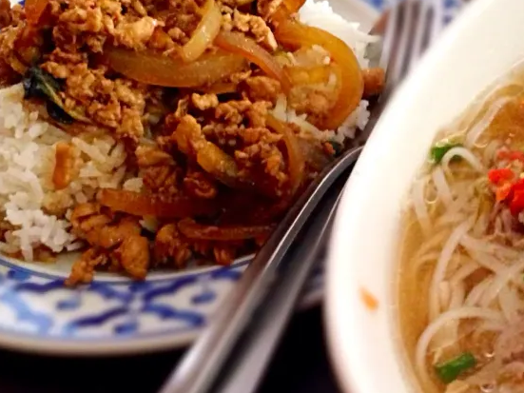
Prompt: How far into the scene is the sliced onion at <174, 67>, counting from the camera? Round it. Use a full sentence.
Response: From the lens, the sliced onion at <174, 67> is about 15 inches away.

